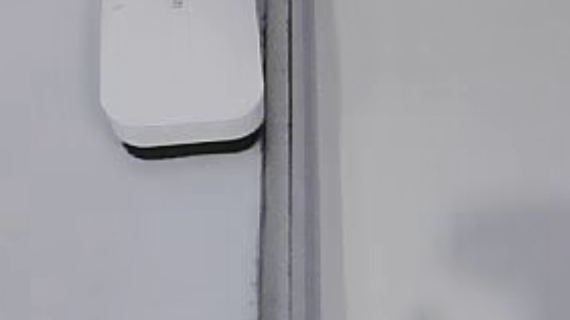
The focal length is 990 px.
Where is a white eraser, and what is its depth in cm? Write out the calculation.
Position in the image: (179, 11)
Edge pixels: (102, 37), (258, 37)
Size in pixels = 258 - 102 = 156 px
True size: about 6.3 cm
Distance = focal length * true size / size in pixels = 990 * 6.3 / 156 = 40.0 cm
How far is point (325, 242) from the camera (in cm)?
38.8
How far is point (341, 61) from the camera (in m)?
0.45
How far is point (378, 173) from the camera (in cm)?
41.1
